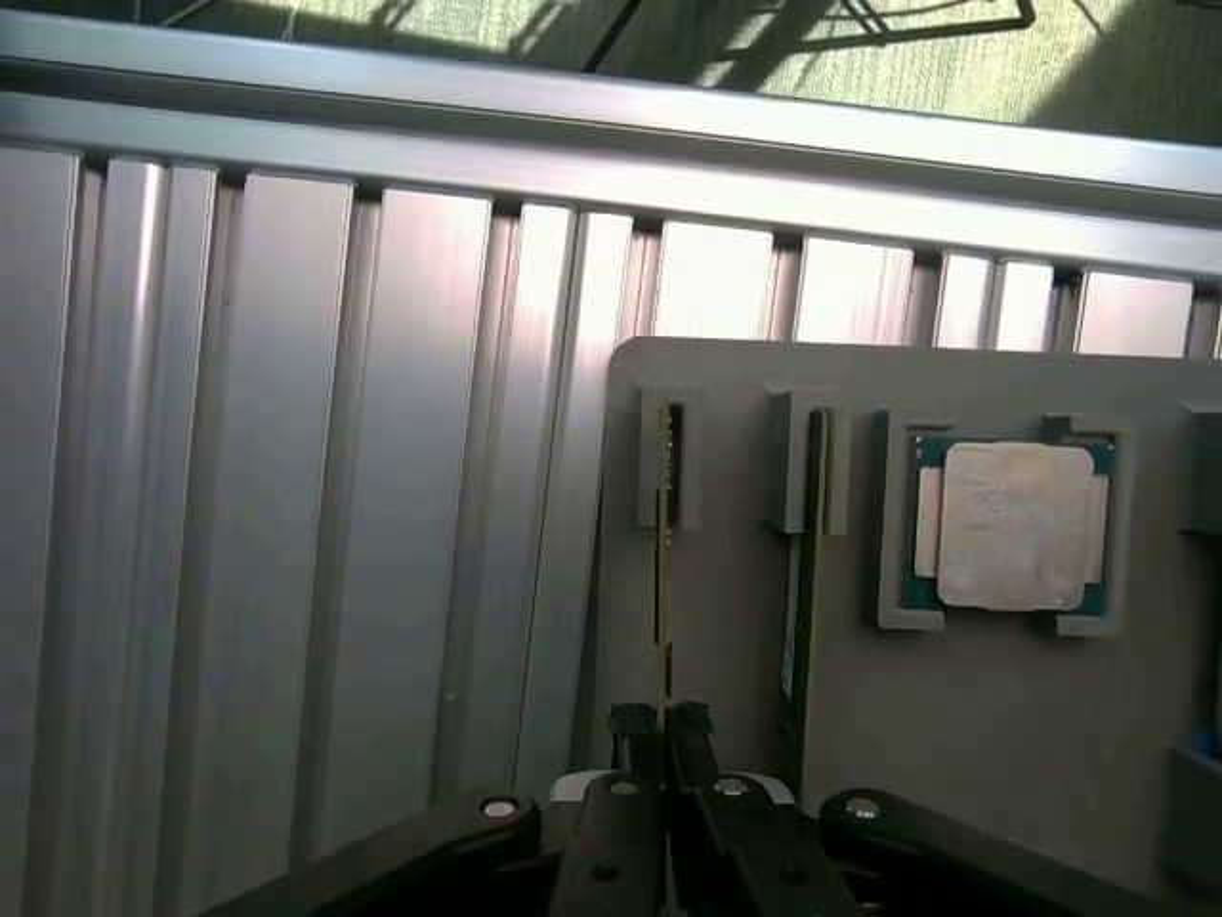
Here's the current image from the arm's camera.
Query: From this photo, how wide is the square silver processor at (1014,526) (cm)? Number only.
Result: 3.9
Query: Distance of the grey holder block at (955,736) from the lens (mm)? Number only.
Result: 208
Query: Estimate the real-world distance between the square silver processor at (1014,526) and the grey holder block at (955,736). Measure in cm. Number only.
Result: 6.2
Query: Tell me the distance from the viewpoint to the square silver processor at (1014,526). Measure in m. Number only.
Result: 0.193
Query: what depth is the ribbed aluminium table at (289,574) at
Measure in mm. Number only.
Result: 216
